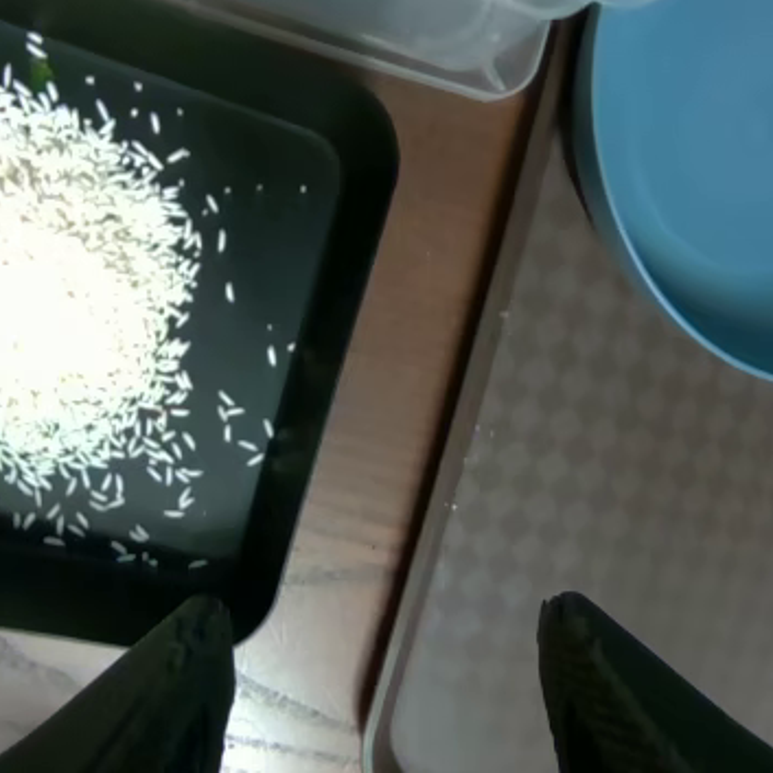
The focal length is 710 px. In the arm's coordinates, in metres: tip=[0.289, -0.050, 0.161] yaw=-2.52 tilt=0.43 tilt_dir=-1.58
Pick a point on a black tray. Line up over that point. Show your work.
Black tray: at (283, 130)
Spot straight below the gripper: (257, 421)
Error right in the image ≈ 0.009 m
Error up in the image ≈ 0.102 m
Image right, in the arm's axes = (cos(yaw), sin(yaw)) = (cos(-2.52), sin(-2.52)) = (-0.813, -0.582)
Image up, in the arm's axes = (-sin(yaw), cos(yaw)) = (0.582, -0.813)
Move = error right * image right + error up * image up = 0.009 * (-0.813, -0.582) + 0.102 * (0.582, -0.813) = (0.052, -0.088) m
Goal = tip + move = (0.289, -0.050) + (0.052, -0.088) = (0.341, -0.138) m
Length of the move = sqrt(0.052^2 + (-0.088)^2) = 0.102 m
Lined up to begin with (within 0.02 m)? 0.102 >= 0.02, so no
